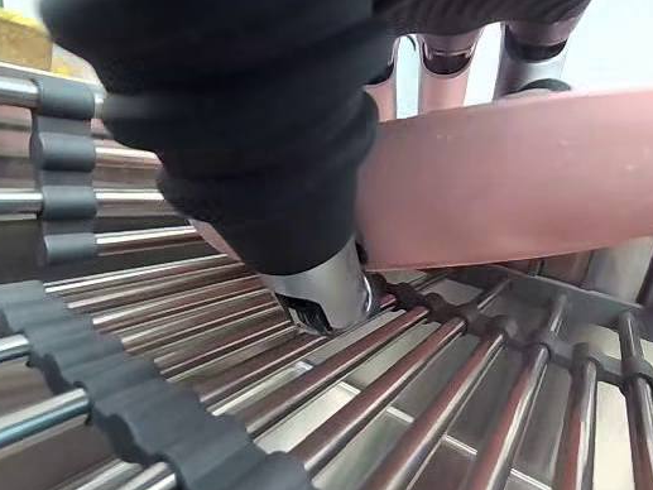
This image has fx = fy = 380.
Given the spot at pixel <187, 58> and the spot at pixel <305, 302>, the farther one from the lens is the spot at pixel <305, 302>.
In this image, the depth of the spot at pixel <575, 95> is roughly 2.8 inches.
Measured point to point, the spot at pixel <451, 202> and the spot at pixel <575, 95> are 1.2 inches apart.
